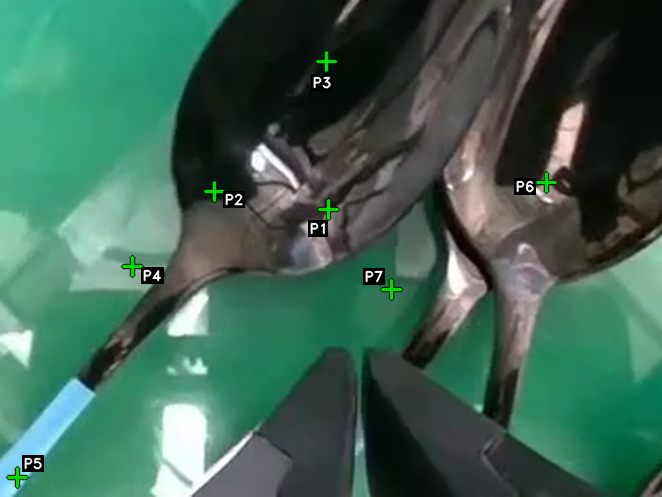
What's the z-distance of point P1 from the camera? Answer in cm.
Point P1 is at a depth of 10.8 cm.
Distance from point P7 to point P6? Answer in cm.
Straight-line distance, point P6 to point P7: 3.2 cm.
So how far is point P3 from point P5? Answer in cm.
The estimated distance from point P5 to point P3 is 9.0 cm.
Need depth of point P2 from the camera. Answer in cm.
The z-distance from the camera to point P2 is 11.1 cm.
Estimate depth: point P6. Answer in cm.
Point P6 has a depth from the camera of 11.0 cm.
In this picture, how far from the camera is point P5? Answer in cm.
The estimated depth of point P5 from the camera is 11.8 cm.
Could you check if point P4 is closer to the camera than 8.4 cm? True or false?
False.
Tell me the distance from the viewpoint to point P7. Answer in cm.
Measured from the camera, point P7 is 12.4 cm away.
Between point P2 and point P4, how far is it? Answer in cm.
The distance from point P4 to point P2 is 2.4 cm.
